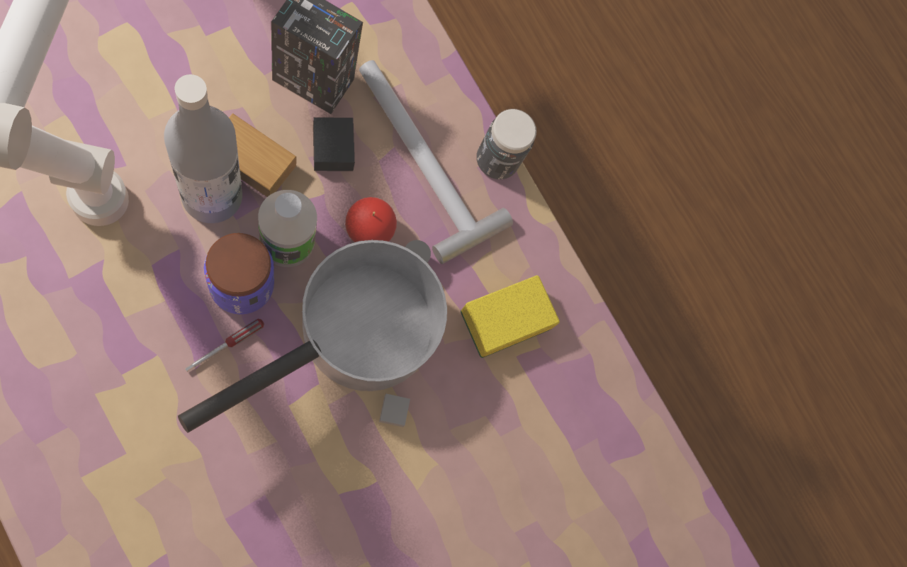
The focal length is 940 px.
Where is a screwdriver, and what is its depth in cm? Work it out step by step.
Location: (232, 341)
Opposite edges: (186, 370), (262, 321)
Size in pixels = sqrt((262 - 186)**2 + (370 - 321)**2) = 90 px
Physical size ~ 10.7 cm
Distance from the camera = focal length * physical size / size in pixels = 940 * 10.7 / 90 = 111.8 cm
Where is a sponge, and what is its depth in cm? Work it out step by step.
Location: (509, 316)
Opposite edges: (469, 332), (549, 299)
Size in pixels = sqrt((549 - 469)**2 + (332 - 299)**2) = 87 px
Physical size ~ 11.1 cm
Distance from the camera = focal length * physical size / size in pixels = 940 * 11.1 / 87 = 119.9 cm
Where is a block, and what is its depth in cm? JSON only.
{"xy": [395, 410], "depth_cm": 115.9}
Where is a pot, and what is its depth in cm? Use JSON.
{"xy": [354, 325], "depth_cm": 119.1}
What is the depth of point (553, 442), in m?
1.20
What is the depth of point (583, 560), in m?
1.17
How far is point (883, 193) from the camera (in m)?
2.20
